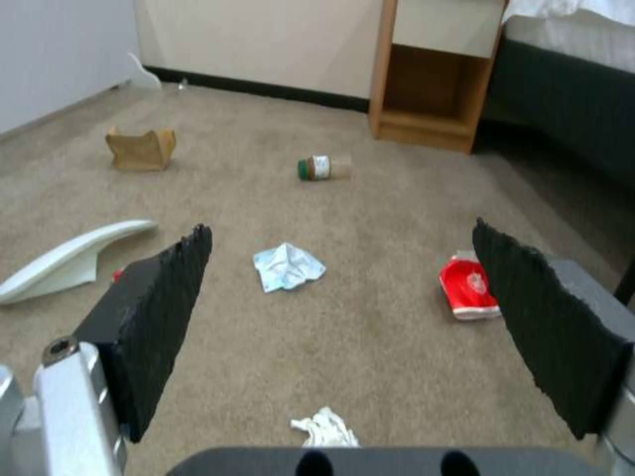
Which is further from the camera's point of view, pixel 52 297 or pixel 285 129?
pixel 285 129

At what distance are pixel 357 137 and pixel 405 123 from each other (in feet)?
0.63

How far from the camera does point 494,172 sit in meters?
1.18

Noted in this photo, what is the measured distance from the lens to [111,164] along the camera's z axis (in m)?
0.91

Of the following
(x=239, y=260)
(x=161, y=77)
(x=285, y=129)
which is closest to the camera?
(x=239, y=260)

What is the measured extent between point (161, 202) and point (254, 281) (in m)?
0.34

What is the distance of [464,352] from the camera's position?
0.56m

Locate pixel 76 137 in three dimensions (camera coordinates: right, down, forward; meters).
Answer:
(-0.763, -0.240, 1.009)

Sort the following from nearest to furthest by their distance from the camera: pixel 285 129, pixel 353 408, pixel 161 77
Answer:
pixel 353 408
pixel 285 129
pixel 161 77

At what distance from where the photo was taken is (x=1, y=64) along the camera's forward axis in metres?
0.90

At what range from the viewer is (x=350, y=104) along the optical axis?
5.152ft

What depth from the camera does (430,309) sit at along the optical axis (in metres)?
0.63

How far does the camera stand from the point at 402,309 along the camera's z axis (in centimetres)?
61.9

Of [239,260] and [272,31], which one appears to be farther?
[272,31]

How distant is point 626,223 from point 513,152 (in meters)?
0.47

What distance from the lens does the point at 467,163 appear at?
1.22m

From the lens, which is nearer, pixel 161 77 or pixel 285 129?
pixel 285 129

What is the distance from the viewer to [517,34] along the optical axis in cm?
107.0

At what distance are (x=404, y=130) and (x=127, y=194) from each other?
3.269ft

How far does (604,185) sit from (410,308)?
1.11 m

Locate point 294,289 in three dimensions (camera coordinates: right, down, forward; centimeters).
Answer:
(-4.7, 7.3, 62.5)

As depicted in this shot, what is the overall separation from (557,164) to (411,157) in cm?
65.8

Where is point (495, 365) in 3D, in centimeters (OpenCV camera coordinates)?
(30.2, 16.2, 54.6)
